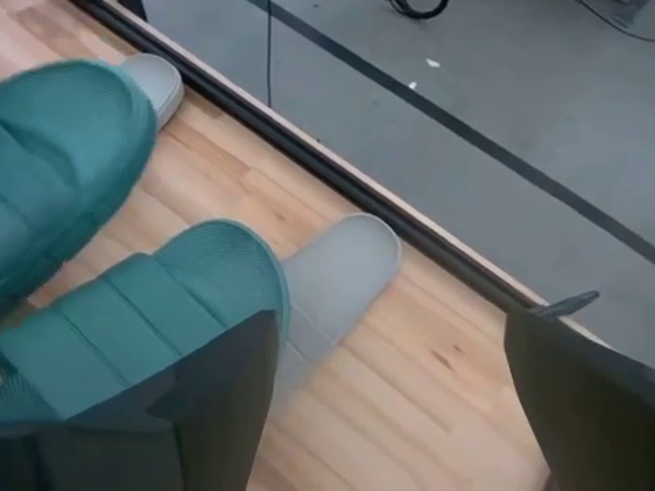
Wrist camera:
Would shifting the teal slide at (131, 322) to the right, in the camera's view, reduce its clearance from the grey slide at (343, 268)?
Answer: yes
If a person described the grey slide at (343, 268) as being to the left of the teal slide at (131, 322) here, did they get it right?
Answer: no
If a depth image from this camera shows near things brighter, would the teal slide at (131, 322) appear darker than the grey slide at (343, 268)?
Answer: no
